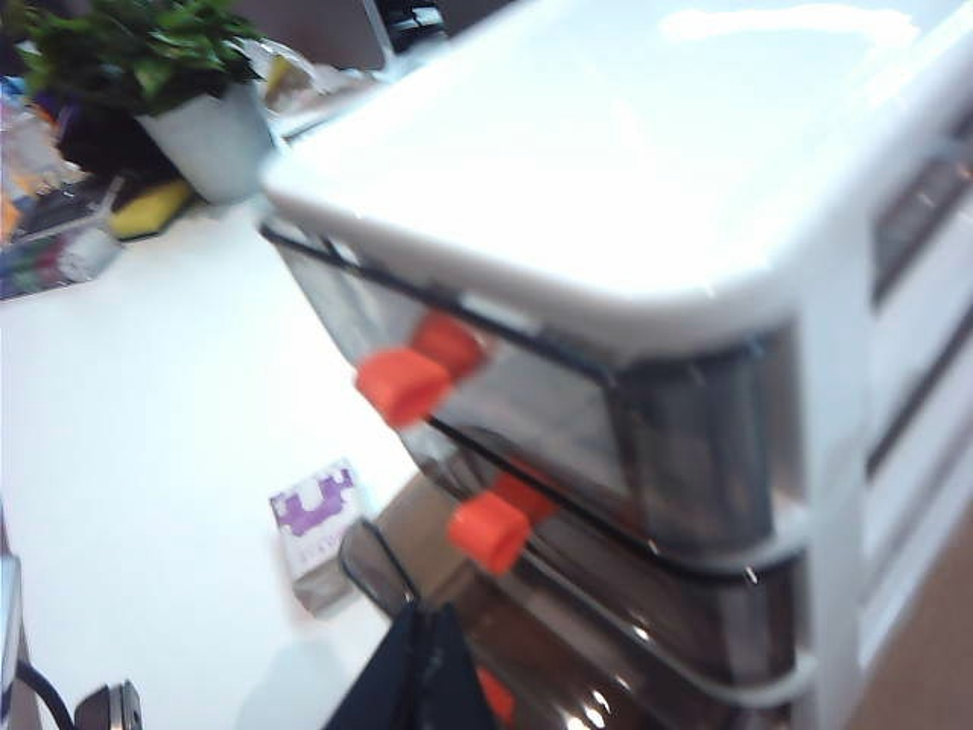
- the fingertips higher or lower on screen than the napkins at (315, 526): lower
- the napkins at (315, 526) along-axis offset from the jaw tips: 0.212m
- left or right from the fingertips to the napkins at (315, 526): left
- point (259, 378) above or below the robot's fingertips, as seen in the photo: above
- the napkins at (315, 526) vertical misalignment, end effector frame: down 0.193m
